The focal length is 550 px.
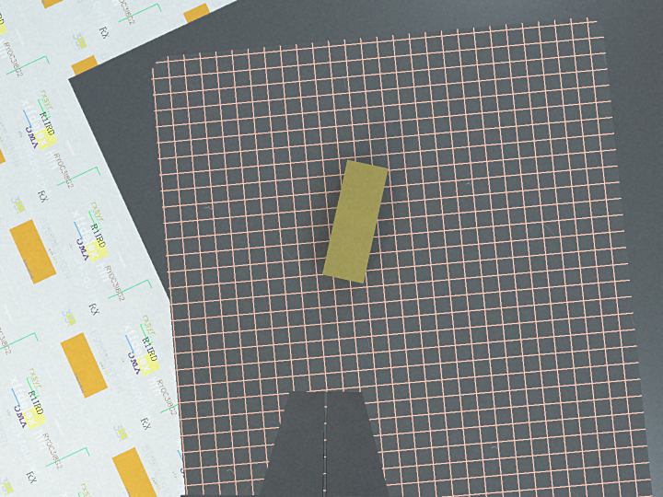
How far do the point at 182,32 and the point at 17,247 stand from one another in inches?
45.79

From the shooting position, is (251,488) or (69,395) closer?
(251,488)

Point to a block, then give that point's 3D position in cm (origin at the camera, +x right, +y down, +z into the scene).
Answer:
(354, 221), at (1.8, -2.1, 43.1)

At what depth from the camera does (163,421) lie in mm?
1380

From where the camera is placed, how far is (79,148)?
1.402 m

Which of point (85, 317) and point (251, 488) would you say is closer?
point (251, 488)

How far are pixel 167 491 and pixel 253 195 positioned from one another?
1176 millimetres

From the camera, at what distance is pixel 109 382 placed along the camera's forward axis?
4.541ft

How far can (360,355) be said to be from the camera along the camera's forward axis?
45.6 centimetres

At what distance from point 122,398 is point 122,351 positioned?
12.0 cm

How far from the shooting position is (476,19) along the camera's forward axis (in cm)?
46.3

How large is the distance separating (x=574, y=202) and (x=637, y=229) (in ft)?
0.188

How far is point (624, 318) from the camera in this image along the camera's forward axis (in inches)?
17.89

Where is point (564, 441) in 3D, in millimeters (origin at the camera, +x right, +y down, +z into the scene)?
(192, 159, 452)

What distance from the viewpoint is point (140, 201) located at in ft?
1.516

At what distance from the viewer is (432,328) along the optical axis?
456 millimetres

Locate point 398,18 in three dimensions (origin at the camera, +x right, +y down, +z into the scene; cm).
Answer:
(5.6, -19.4, 46.4)
